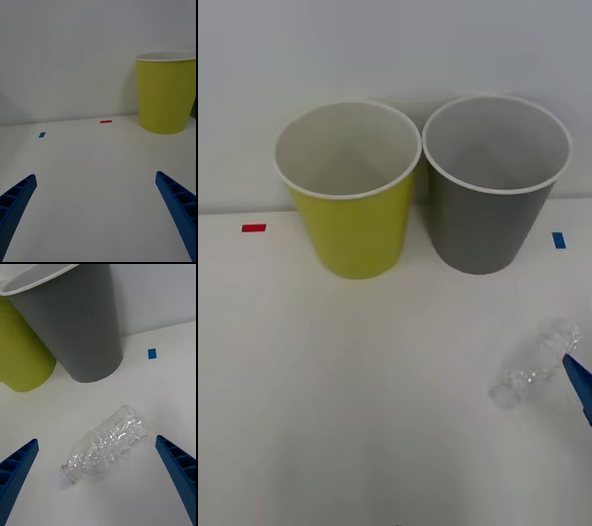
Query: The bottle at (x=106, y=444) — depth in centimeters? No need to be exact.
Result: 27
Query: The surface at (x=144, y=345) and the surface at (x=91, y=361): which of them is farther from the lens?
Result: surface at (x=144, y=345)
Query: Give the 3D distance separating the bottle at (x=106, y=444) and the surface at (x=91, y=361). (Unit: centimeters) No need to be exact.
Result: 17
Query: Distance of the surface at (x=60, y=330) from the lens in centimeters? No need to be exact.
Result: 28
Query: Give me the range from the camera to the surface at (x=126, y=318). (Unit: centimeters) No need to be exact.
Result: 44
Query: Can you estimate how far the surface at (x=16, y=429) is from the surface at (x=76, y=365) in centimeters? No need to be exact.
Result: 21
